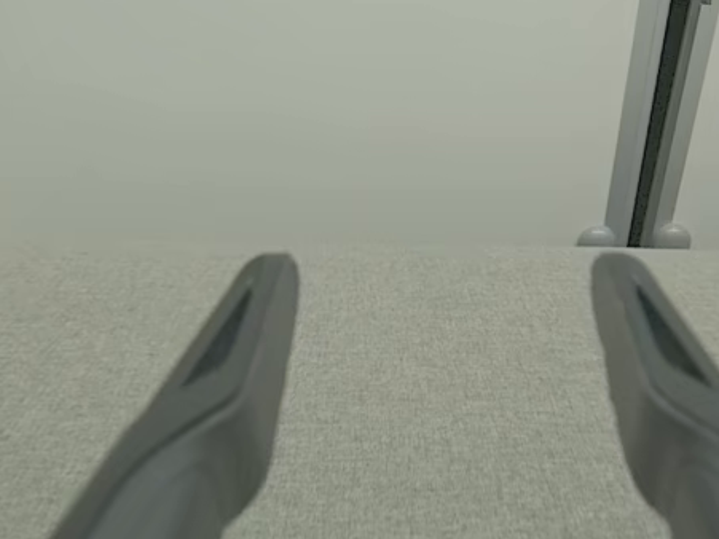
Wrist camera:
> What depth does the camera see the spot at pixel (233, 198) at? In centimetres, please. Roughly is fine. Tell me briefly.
Close to 78 centimeters.
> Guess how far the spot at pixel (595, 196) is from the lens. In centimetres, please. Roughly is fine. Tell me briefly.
77 centimeters from the camera.
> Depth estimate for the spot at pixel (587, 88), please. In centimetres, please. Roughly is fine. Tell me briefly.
Depth: 71 centimeters.
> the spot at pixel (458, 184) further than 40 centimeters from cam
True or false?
True.
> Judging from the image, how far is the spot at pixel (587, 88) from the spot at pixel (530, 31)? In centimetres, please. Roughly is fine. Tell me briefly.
Roughly 8 centimeters.
